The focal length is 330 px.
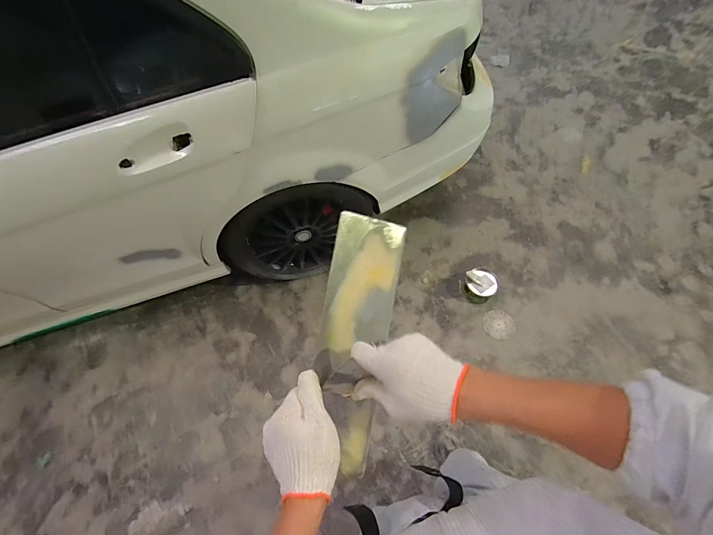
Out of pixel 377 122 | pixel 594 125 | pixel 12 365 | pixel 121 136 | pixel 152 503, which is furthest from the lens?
pixel 594 125

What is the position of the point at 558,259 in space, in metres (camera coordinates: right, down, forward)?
(1.001, -0.042, 1.638)

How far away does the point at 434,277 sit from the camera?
5.392ft

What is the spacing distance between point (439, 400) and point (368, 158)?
39.24 inches

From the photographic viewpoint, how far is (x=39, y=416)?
1.42 meters

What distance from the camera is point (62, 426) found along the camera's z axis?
1.39 m

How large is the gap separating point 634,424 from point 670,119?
2.61 metres

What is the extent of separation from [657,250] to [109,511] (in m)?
2.65

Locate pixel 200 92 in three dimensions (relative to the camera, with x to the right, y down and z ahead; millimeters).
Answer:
(-420, -471, 886)

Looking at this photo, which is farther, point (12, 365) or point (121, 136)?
point (12, 365)

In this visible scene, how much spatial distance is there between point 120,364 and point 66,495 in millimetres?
502

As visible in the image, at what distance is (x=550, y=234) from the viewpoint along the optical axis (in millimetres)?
1723

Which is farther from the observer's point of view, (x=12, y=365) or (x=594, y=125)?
(x=594, y=125)

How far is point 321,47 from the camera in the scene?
1.08 meters

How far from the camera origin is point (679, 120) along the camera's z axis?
200.8 cm

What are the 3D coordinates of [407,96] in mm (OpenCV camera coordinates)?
(167, -566, 1092)

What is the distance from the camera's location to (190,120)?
0.91 meters

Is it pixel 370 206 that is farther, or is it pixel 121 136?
pixel 370 206

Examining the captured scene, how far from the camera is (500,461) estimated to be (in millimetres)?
1270

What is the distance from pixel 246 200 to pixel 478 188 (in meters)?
1.30

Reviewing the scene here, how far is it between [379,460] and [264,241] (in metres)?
1.00

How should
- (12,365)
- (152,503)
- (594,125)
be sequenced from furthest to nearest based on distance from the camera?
(594,125) → (12,365) → (152,503)

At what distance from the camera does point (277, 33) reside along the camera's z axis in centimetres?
104.4
